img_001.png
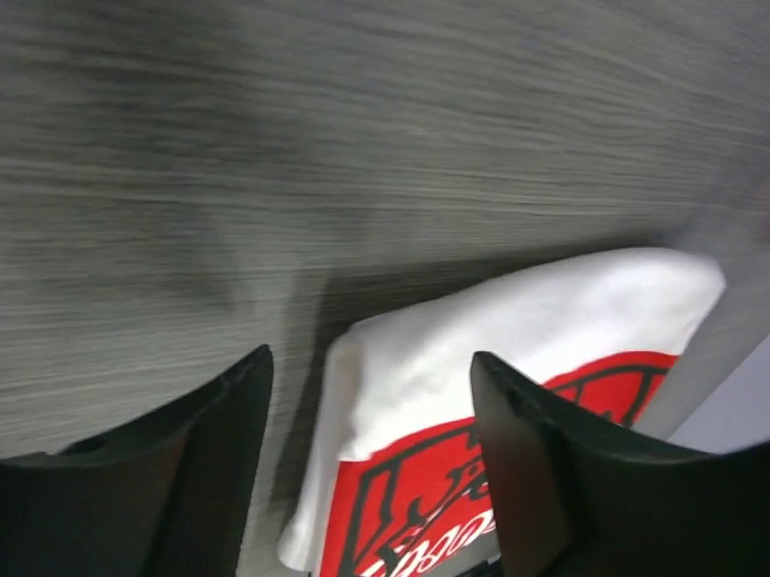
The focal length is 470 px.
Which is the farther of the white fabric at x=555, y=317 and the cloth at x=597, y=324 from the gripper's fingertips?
the cloth
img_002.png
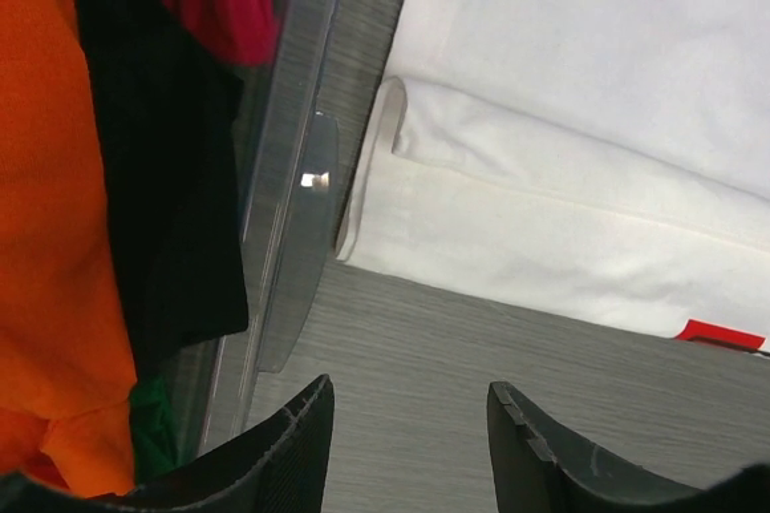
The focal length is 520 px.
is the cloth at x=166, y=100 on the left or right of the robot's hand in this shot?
left
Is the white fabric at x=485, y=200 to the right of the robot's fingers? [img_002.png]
yes
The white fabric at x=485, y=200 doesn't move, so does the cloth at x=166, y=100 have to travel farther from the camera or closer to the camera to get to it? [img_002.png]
farther
